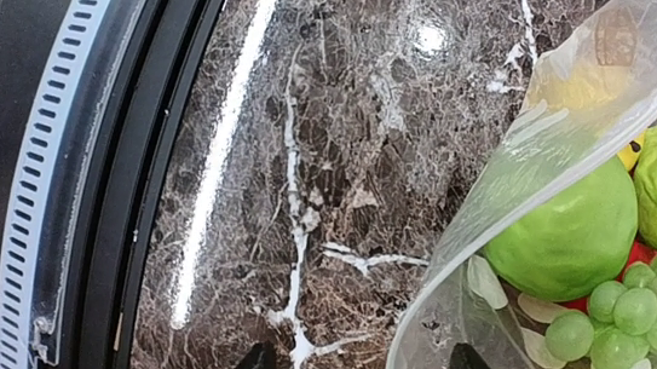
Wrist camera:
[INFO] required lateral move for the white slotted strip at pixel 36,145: Left
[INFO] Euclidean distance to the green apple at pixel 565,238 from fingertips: 0.10 m
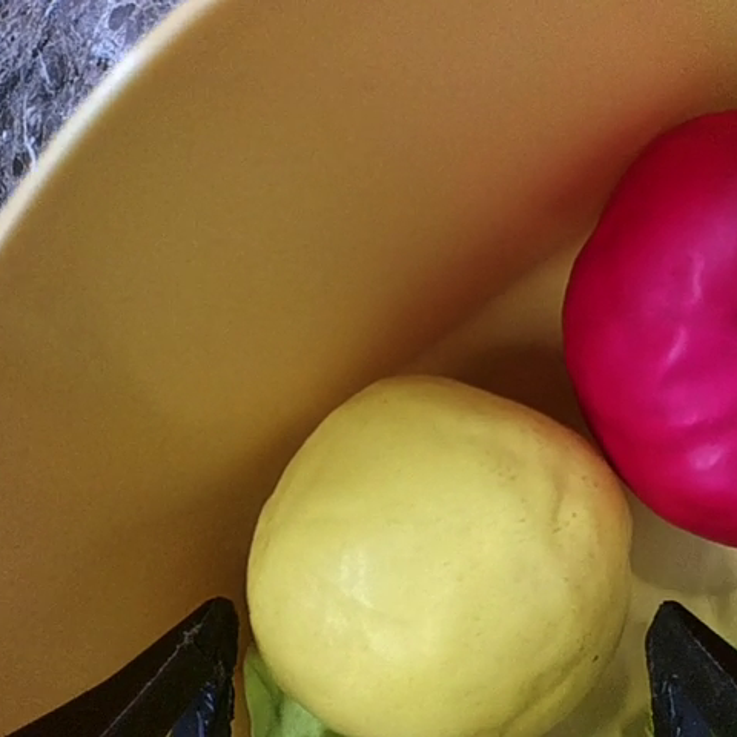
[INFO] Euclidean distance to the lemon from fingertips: 0.03 m
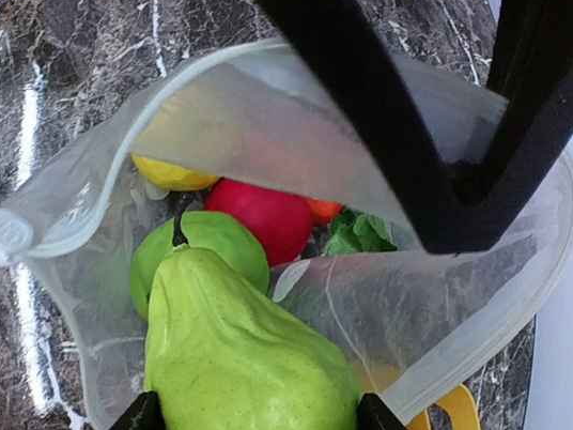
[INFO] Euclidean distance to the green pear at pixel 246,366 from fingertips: 0.02 m
